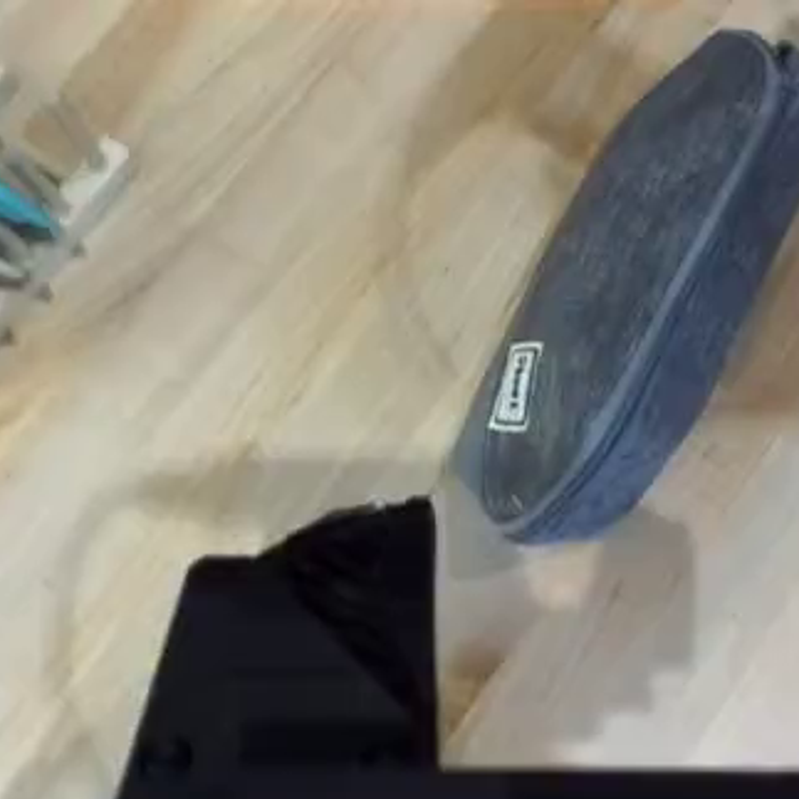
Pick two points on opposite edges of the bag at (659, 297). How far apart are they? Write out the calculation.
True span ~ 8.8 cm
Opposite edges: (546, 242), (735, 334)
Span in the image = sqrt((735 - 546)**2 + (334 - 242)**2) = 210 px
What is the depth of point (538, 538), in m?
0.365
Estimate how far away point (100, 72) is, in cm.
41.8
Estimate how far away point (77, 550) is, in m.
0.387
